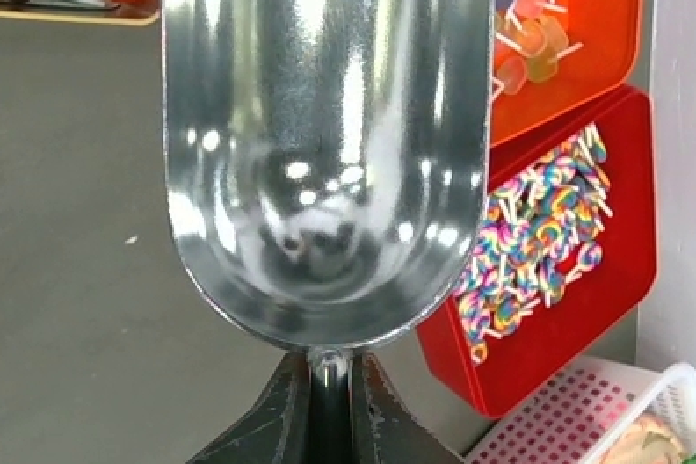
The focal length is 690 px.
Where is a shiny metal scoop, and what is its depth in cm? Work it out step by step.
Pixel: (327, 58)
Edges: (166, 98), (487, 98)
Span in the image = 487 - 166 = 321 px
True span ~ 5.8 cm
Distance = focal length * true span / span in the image = 690 * 5.8 / 321 = 12.5 cm
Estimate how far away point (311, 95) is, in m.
0.121
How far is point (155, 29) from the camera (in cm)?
31.5
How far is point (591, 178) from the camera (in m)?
0.497
